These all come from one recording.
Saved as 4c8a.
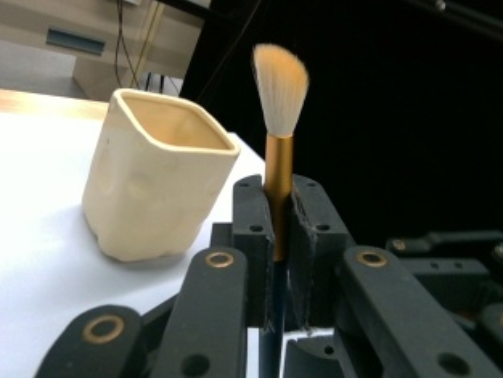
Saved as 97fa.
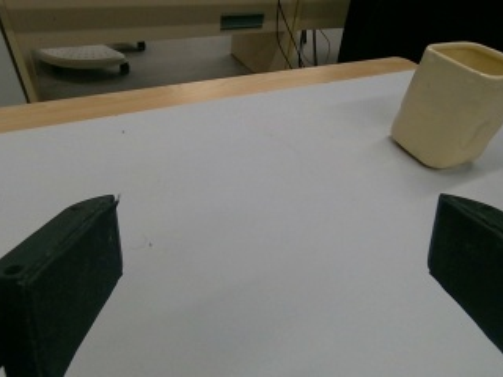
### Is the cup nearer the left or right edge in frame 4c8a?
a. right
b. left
b

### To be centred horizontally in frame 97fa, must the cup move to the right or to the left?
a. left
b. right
a

